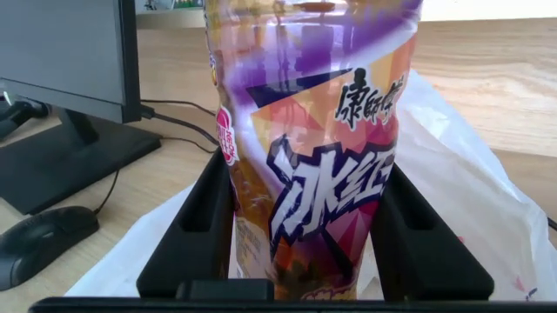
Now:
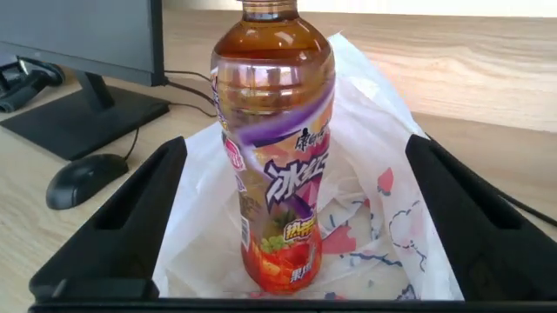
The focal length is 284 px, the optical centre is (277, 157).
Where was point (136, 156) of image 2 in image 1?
[112, 207]
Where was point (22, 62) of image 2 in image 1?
[5, 93]
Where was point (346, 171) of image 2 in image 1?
hidden
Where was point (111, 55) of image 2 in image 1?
[78, 83]
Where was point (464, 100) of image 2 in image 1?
[524, 129]
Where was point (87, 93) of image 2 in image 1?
[66, 127]
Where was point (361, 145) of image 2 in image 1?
hidden
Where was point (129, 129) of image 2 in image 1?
[109, 170]
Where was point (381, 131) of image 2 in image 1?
[451, 188]
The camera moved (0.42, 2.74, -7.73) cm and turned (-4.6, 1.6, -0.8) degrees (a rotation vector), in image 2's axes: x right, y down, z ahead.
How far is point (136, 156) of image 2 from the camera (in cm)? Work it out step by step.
In image 1: (112, 207)
Lens distortion: small
Corrected for the turn = (112, 207) rotated by (4.6, -1.6, 0.8) degrees = (103, 182)
Shift in x = 103 - 136 = -33 px
Pixels from centre = 103 - 277 = -174 px
Depth = (focal length * move right - pixels from centre * move ahead) / shift = (284 * 0.42 - (-174) * (-7.73)) / (-33) = (119.28 - 1345.02) / (-33) = -1225.74 / (-33) = 37.1 cm
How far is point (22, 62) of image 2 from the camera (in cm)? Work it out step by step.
In image 1: (5, 93)
Lens distortion: small
Corrected for the turn = (5, 93) rotated by (4.6, -1.6, 0.8) degrees = (-16, 62)
Shift in x = -16 - 22 = -38 px
Pixels from centre = -16 - 277 = -293 px
Depth = (focal length * move right - pixels from centre * move ahead) / shift = (284 * 0.42 - (-293) * (-7.73)) / (-38) = (119.28 - 2264.89) / (-38) = -2145.61 / (-38) = 56.5 cm
